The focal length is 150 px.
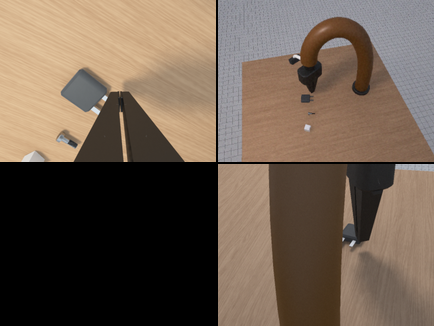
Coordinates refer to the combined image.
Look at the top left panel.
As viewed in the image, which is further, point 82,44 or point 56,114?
point 56,114

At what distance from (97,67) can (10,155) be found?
210mm

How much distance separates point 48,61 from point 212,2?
18.7cm

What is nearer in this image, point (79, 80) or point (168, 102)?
point (79, 80)

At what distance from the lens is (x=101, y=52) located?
0.587ft

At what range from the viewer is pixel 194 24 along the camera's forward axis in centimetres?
16.5

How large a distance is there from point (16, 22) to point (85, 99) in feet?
0.373

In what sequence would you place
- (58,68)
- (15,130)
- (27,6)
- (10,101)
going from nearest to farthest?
(27,6) < (58,68) < (10,101) < (15,130)

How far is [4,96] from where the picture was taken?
205 millimetres

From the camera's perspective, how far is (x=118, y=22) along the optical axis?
16.5cm

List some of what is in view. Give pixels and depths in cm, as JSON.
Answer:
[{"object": "bolt", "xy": [66, 140], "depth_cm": 22.1}, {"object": "charger", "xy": [85, 91], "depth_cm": 18.3}]

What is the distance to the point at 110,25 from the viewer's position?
166 millimetres

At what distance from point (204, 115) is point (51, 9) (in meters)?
0.233

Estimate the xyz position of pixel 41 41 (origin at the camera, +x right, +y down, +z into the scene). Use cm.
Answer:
(-7.6, -4.4, 17.5)

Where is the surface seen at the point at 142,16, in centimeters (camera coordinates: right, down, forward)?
(3.6, -6.8, 16.2)

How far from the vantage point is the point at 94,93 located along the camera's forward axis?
0.184 meters

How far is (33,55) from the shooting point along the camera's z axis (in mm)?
181

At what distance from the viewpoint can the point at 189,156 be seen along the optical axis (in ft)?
0.800
